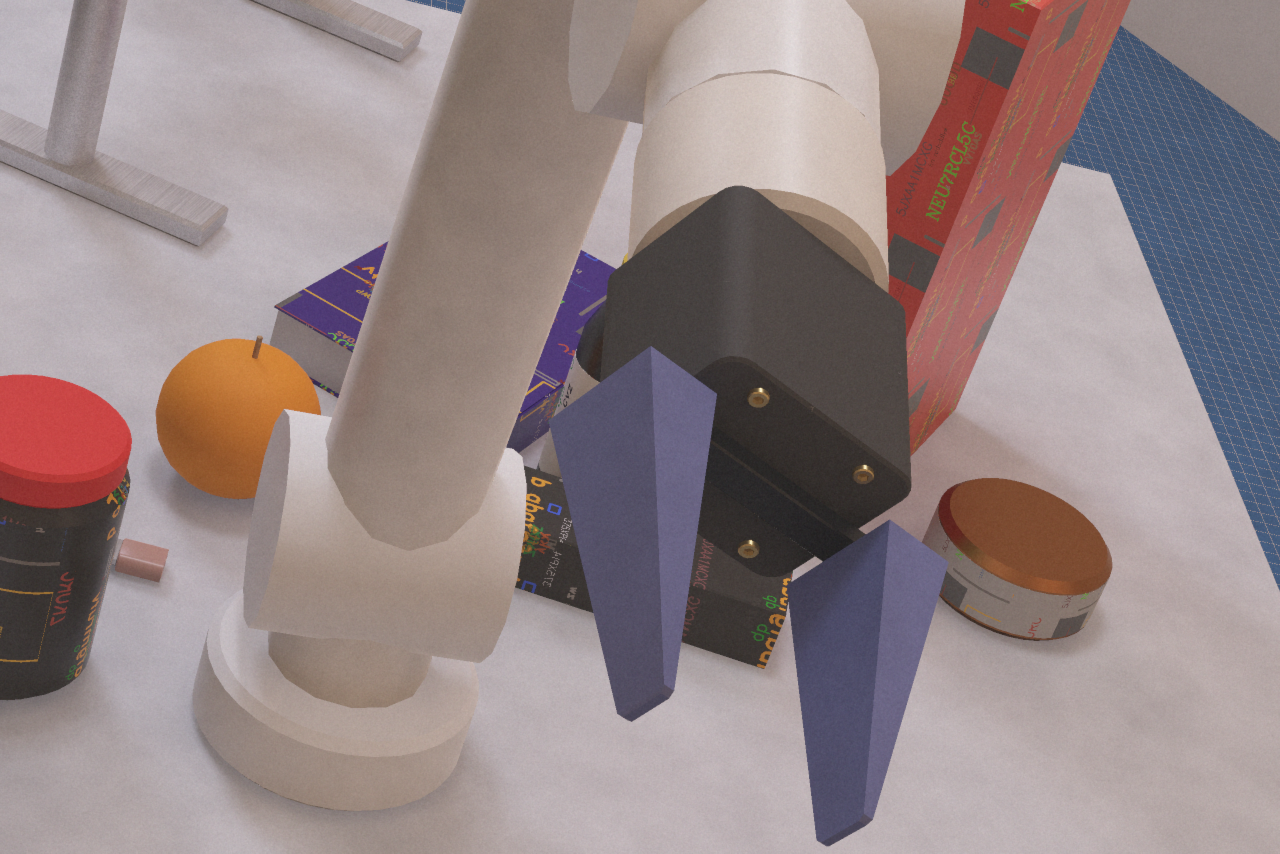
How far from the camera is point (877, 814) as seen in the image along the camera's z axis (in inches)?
44.05

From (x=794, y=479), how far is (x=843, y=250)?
63 millimetres

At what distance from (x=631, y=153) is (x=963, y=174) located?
1.355ft

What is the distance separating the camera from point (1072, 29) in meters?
1.194

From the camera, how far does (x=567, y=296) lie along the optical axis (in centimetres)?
133.6

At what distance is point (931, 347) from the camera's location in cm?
126.3

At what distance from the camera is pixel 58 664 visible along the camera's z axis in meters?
1.018

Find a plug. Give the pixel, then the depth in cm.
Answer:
(140, 559), 110.1 cm

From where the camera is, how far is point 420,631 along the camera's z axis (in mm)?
996

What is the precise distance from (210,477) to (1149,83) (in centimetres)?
321.2

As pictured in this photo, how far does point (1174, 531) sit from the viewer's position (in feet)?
4.511

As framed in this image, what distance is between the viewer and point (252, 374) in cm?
113.5

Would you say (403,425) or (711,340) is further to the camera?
(403,425)

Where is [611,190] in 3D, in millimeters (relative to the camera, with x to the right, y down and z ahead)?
(-16, -129, 1499)

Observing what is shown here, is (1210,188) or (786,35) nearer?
(786,35)

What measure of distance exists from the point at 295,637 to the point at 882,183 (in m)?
0.403

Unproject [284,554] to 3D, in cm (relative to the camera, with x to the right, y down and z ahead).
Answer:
(-12.5, 4.5, 97.0)

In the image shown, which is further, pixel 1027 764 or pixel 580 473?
pixel 1027 764
